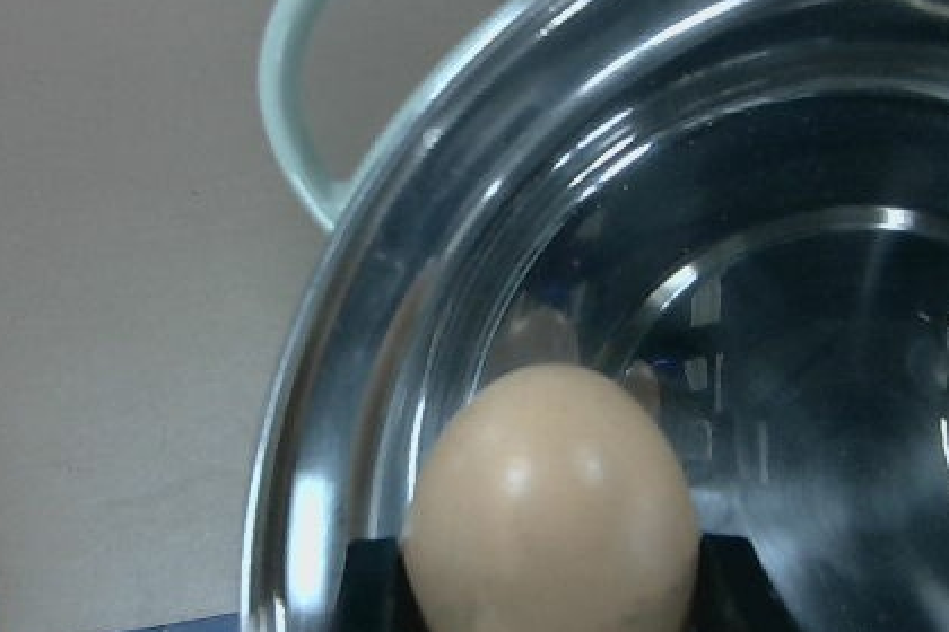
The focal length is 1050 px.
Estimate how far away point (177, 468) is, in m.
0.30
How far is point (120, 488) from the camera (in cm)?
30.5
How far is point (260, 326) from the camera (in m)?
0.30
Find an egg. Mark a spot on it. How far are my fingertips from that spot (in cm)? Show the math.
Where the fingertips would meet: pixel (545, 604), depth ≈ 16.0 cm
Egg: pixel (552, 531), depth ≈ 13.8 cm
Forward = object depth - fingertip depth = 13.8 - 16.0 = -2.2 cm
Right of the fingertips ≈ -0.1 cm
Down from the fingertips ≈ -1.8 cm
Total distance = √(forward² + right² + down²) = √((-2.2)² + (-0.1)² + (-1.8)²) = 2.8 cm
